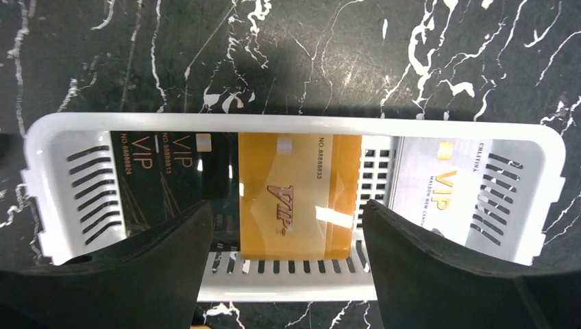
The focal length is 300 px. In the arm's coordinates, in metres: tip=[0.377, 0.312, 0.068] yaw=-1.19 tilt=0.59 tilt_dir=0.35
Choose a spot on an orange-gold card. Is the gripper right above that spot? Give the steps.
Orange-gold card: pixel (299, 167)
Spot straight below the gripper: (286, 185)
Gap right in the image ≈ 0.009 m
Gap up in the image ≈ 0.011 m
Image right, in the arm's axes = (cos(yaw), sin(yaw)) = (cos(-1.19), sin(-1.19)) = (0.372, -0.928)
Image up, in the arm's axes = (-sin(yaw), cos(yaw)) = (0.928, 0.372)
Move = gap right * image right + gap up * image up = 0.009 * (0.372, -0.928) + 0.011 * (0.928, 0.372) = (0.014, -0.004) m
New position = tip + move = (0.377, 0.312) + (0.014, -0.004) = (0.391, 0.308) m
Distance to move = sqrt(0.014^2 + (-0.004)^2) = 0.015 m
Lined up (within 0.02 m)? 0.015 < 0.02, so yes
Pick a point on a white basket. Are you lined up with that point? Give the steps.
White basket: pixel (69, 176)
Spot straight below the gripper: (286, 185)
Gap right in the image ≈ -0.116 m
Gap up in the image ≈ 0.011 m
Image right, in the arm's axes = (cos(yaw), sin(yaw)) = (cos(-1.19), sin(-1.19)) = (0.372, -0.928)
Image up, in the arm's axes = (-sin(yaw), cos(yaw)) = (0.928, 0.372)
Move = gap right * image right + gap up * image up = -0.116 * (0.372, -0.928) + 0.011 * (0.928, 0.372) = (-0.033, 0.112) m
New position = tip + move = (0.377, 0.312) + (-0.033, 0.112) = (0.344, 0.424) m
Distance to move = sqrt((-0.033)^2 + 0.112^2) = 0.117 m
Lined up (within 0.02 m)? 0.117 >= 0.02, so no
